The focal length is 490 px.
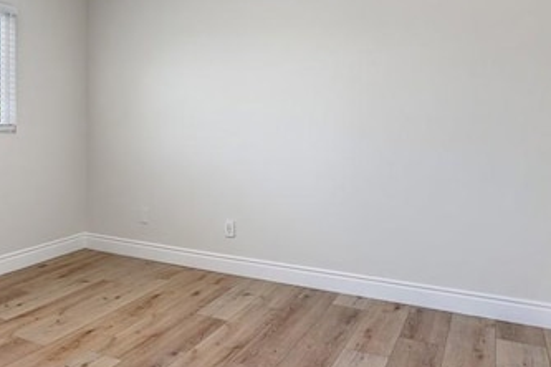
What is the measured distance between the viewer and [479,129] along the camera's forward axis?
3.19m

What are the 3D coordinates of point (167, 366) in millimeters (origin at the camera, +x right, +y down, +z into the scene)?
(-548, 895, 2512)

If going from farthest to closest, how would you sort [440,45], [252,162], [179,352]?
1. [252,162]
2. [440,45]
3. [179,352]

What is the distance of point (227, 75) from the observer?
377 cm

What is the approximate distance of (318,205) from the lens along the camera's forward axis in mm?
3618

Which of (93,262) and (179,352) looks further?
(93,262)

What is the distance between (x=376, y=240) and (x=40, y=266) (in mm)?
2610

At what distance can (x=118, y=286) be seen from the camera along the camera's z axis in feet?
11.6

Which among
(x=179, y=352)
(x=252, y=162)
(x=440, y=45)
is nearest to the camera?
(x=179, y=352)

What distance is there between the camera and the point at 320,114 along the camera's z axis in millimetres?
3518

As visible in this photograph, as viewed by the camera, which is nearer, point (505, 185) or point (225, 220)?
point (505, 185)

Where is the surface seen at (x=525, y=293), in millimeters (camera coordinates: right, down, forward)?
(1423, 614, 3257)

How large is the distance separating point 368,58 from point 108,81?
7.50 ft

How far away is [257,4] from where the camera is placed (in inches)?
141

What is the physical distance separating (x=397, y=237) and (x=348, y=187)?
44 centimetres

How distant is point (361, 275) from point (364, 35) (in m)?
1.62

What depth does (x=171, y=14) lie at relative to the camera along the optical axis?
3.89 m

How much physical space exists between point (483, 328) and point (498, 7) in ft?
6.14

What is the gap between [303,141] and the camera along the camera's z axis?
11.8 ft

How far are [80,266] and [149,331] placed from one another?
1.37m

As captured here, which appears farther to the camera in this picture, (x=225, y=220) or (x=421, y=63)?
(x=225, y=220)

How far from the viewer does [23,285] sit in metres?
3.44

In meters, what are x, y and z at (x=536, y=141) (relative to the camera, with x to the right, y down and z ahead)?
(1.47, -0.27, 3.10)
